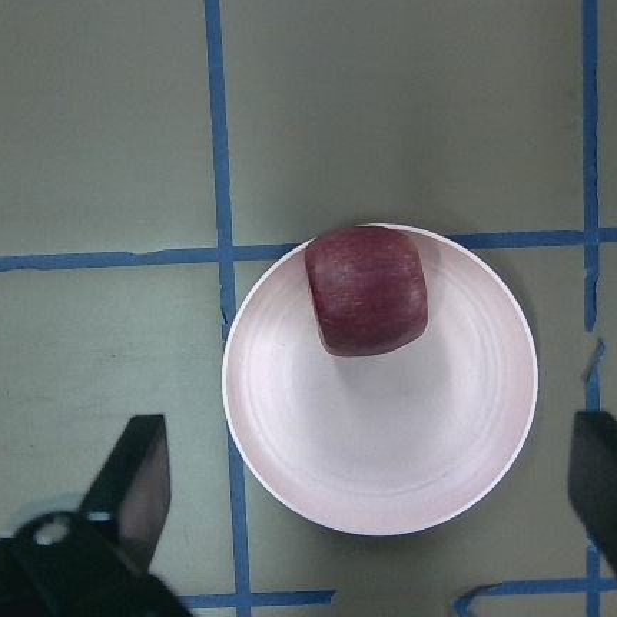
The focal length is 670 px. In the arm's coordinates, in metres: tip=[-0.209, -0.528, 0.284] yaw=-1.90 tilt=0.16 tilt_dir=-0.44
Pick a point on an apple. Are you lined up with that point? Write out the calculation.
Apple: pixel (367, 279)
Where the gripper would land: (343, 323)
Gap right in the image ≈ 0.013 m
Gap up in the image ≈ 0.024 m
Image right, in the arm's axes = (cos(yaw), sin(yaw)) = (cos(-1.90), sin(-1.90)) = (-0.323, -0.946)
Image up, in the arm's axes = (-sin(yaw), cos(yaw)) = (0.946, -0.323)
Move = gap right × image right + gap up × image up = 0.013 × (-0.323, -0.946) + 0.024 × (0.946, -0.323) = (0.019, -0.020) m
Goal = tip + move = (-0.209, -0.528) + (0.019, -0.020) = (-0.190, -0.548) m
Distance to move = √(0.019² + (-0.020)²) = 0.028 m
Lined up (within 0.02 m)? 0.028 ≥ 0.02, so no
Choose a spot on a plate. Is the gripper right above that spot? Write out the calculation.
Plate: pixel (382, 444)
Where the gripper would land: (343, 323)
Gap right in the image ≈ 0.028 m
Gap up in the image ≈ -0.091 m
Image right, in the arm's axes = (cos(yaw), sin(yaw)) = (cos(-1.90), sin(-1.90)) = (-0.323, -0.946)
Image up, in the arm's axes = (-sin(yaw), cos(yaw)) = (0.946, -0.323)
Move = gap right × image right + gap up × image up = 0.028 × (-0.323, -0.946) + (-0.091) × (0.946, -0.323) = (-0.095, 0.003) m
Goal = tip + move = (-0.209, -0.528) + (-0.095, 0.003) = (-0.304, -0.525) m
Distance to move = √((-0.095)² + 0.003²) = 0.095 m
Lined up (within 0.02 m)? 0.095 ≥ 0.02, so no
